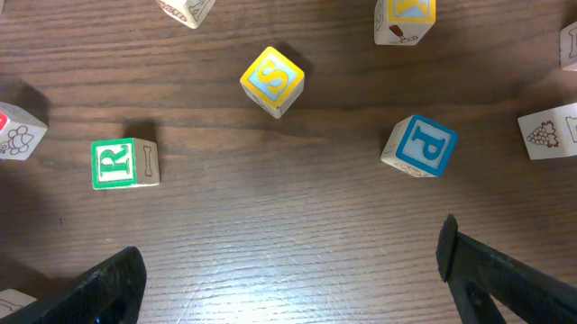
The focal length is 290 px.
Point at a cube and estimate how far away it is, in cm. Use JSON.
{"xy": [124, 157], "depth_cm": 17.9}
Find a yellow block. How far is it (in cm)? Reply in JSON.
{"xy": [409, 13], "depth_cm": 18.1}
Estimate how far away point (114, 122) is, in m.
0.212
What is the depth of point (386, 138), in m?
0.206
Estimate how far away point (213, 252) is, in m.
0.203
